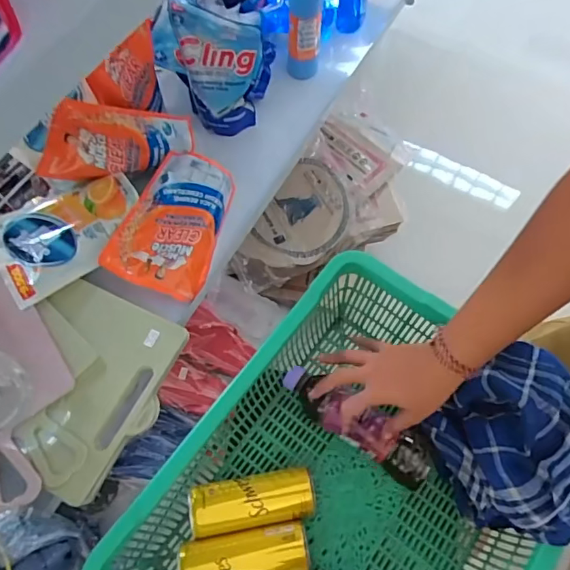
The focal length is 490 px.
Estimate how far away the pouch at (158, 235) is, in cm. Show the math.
Edges: (207, 158), (143, 287)
True size ≈ 19.6 cm
Size in the image = √((207 − 143)² + (287 − 158)²) = 144 px
Depth = focal length × true size ÷ size in the image = 490 × 19.6 ÷ 144 = 66.7 cm
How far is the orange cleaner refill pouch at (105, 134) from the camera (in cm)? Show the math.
Edges: (48, 127), (191, 150)
True size ≈ 19.8 cm
Size in the image = √((191 − 48)² + (150 − 127)²) = 145 px
Depth = focal length × true size ÷ size in the image = 490 × 19.8 ÷ 145 = 66.9 cm
